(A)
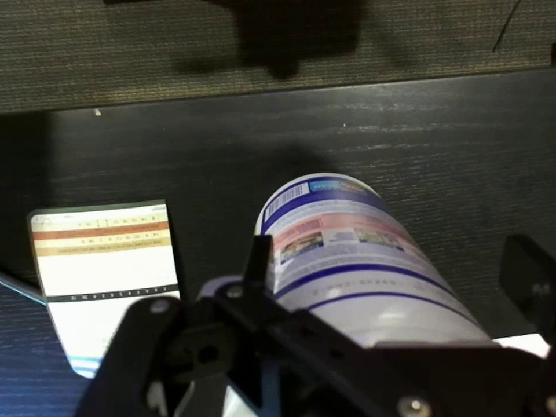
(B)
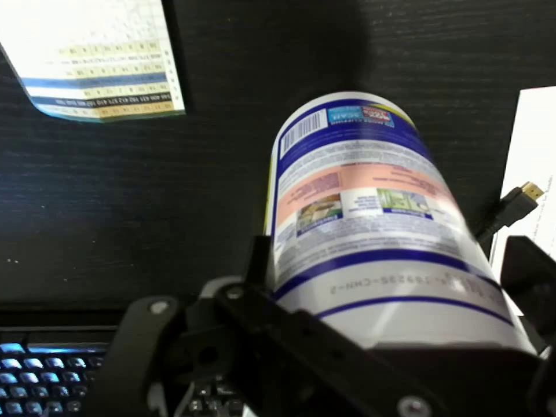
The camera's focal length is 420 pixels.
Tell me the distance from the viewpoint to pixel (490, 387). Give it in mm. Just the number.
81
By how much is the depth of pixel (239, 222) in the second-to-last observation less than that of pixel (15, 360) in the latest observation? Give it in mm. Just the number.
63
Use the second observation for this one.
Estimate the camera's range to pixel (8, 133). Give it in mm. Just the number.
301
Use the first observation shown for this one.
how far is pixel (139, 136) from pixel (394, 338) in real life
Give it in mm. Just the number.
254
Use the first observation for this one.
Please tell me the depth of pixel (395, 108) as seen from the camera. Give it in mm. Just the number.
299
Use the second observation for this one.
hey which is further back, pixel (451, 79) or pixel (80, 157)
pixel (80, 157)
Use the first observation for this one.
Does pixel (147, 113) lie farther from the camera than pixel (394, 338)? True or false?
true
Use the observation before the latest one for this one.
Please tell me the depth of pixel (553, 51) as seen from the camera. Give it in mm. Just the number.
999
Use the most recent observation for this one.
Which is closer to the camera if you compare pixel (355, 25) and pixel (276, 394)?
pixel (276, 394)
